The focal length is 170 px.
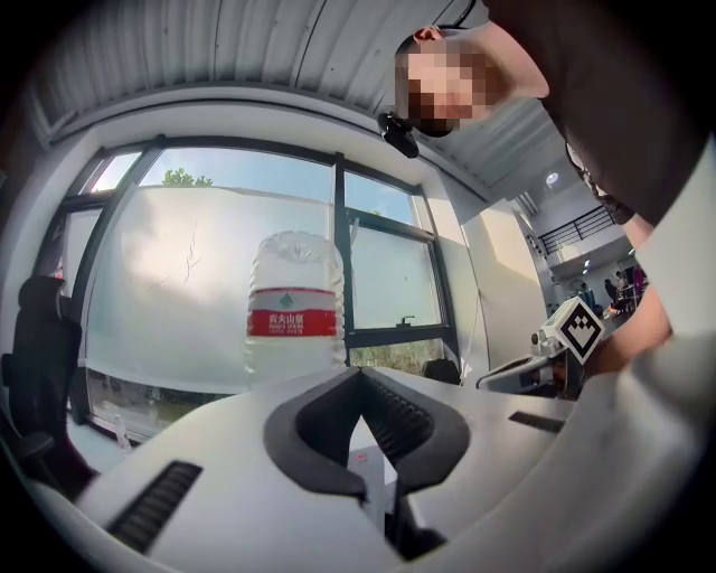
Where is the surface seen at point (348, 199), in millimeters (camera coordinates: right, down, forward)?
(-56, -685, 1228)

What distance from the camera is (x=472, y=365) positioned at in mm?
995

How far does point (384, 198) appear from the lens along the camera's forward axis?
58.01 inches

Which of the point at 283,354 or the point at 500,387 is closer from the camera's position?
the point at 500,387

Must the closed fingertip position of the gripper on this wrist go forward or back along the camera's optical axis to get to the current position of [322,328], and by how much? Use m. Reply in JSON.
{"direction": "forward", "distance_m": 0.215}

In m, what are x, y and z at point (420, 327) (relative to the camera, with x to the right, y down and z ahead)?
(0.442, 0.275, 1.098)

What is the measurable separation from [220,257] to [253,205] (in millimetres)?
401

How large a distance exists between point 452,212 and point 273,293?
151.0 cm

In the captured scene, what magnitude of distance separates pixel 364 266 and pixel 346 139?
110.0cm

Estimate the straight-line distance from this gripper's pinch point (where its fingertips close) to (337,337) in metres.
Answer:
0.250

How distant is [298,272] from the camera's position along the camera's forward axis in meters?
0.330

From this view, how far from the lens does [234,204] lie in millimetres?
870

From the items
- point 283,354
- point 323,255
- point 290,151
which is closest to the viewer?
point 283,354

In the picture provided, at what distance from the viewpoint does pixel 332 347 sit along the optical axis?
0.335 m

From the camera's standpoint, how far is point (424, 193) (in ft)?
5.107

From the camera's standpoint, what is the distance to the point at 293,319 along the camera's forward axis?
0.997ft

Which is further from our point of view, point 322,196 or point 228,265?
point 322,196

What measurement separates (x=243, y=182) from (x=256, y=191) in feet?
0.468

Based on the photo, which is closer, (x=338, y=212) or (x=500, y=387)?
(x=500, y=387)

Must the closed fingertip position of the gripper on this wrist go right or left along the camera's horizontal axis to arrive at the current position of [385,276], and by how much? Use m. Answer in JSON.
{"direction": "right", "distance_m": 0.193}

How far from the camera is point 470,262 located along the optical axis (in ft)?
3.610

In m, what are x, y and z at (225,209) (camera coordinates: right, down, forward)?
(-0.807, -0.482, 0.839)

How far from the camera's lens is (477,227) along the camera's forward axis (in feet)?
3.443

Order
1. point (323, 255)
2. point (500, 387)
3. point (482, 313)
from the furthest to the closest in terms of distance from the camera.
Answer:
point (482, 313), point (323, 255), point (500, 387)

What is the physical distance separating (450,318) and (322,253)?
3.942 feet

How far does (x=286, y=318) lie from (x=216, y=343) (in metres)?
0.696

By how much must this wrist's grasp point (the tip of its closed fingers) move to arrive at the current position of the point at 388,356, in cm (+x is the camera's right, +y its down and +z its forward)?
(20.6, 39.5, 92.6)
